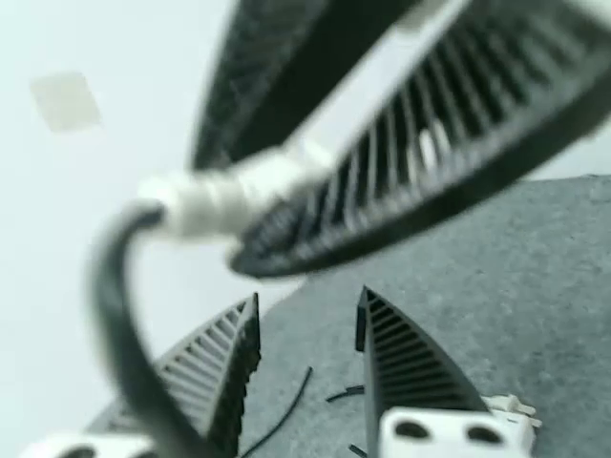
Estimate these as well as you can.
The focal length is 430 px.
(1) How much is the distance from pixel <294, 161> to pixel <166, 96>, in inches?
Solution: The distance is about 19.8 inches.
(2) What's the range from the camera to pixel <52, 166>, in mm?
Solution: It's roughly 454 millimeters from the lens.
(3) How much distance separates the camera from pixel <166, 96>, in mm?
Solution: That's 531 millimeters.
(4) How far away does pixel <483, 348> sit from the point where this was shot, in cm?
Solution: 40.6 centimeters or so.
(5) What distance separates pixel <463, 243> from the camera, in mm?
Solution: 592 millimeters.
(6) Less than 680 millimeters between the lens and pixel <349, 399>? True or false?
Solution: true
